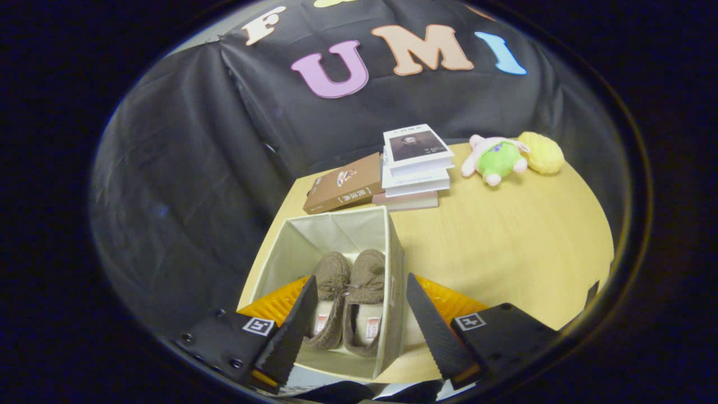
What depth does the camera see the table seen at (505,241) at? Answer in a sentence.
Measured from the camera, the table seen at (505,241) is 30.2 centimeters away.
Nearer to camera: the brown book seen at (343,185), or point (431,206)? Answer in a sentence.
The brown book seen at (343,185) and point (431,206) differ in depth, and the closer of them is point (431,206).
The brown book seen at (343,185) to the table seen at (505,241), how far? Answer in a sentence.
The distance of the brown book seen at (343,185) from the table seen at (505,241) is about 44.6 centimeters.
